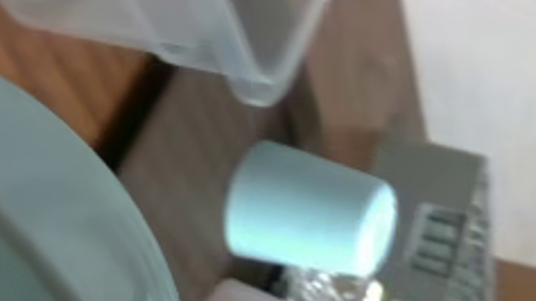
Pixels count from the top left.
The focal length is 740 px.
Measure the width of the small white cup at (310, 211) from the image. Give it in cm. Close to 6.4 cm.
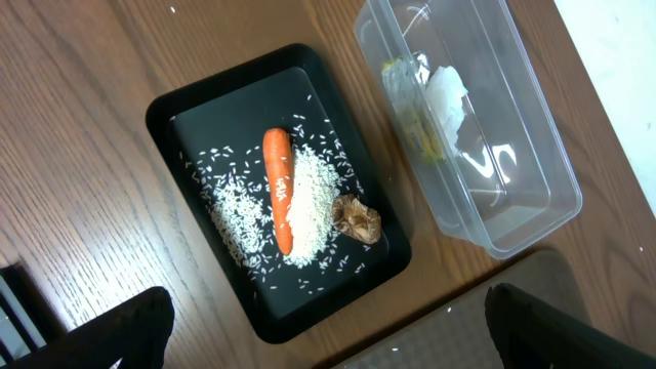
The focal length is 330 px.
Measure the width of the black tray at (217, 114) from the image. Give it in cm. Close to 19.7 cm.
